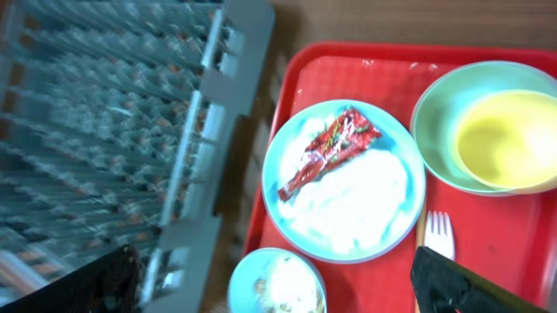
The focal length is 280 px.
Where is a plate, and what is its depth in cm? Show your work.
Position in the image: (395, 142)
Endpoints: (343, 99), (343, 263)
Size in the image = 263 − 99 = 164 px
True size ≈ 18.6 cm
Depth = focal length × true size ÷ size in the image = 280 × 18.6 ÷ 164 = 31.8 cm
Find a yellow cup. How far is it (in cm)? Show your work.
Position in the image: (513, 109)
Endpoints: (504, 91), (504, 189)
Size in the image = 189 − 91 = 98 px
True size ≈ 7.3 cm
Depth = focal length × true size ÷ size in the image = 280 × 7.3 ÷ 98 = 20.9 cm
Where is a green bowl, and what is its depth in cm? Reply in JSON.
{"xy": [482, 78], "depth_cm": 26.4}
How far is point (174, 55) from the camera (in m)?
0.422
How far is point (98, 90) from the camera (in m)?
0.521
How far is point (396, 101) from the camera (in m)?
0.324
